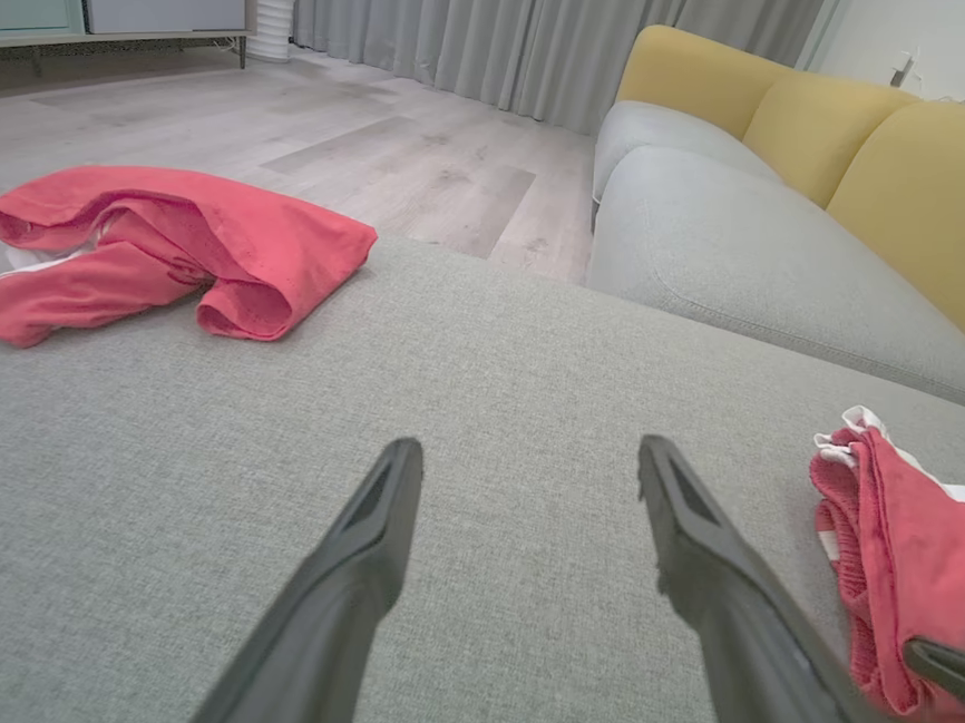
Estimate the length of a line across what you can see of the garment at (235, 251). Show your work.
Actual span ≈ 21.1 cm
Edge pixels: (35, 257), (368, 248)
Span in the image = √((368 − 35)² + (257 − 248)²) = 333 px
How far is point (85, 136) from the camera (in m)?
1.414
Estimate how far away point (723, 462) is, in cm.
31.4
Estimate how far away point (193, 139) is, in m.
1.588
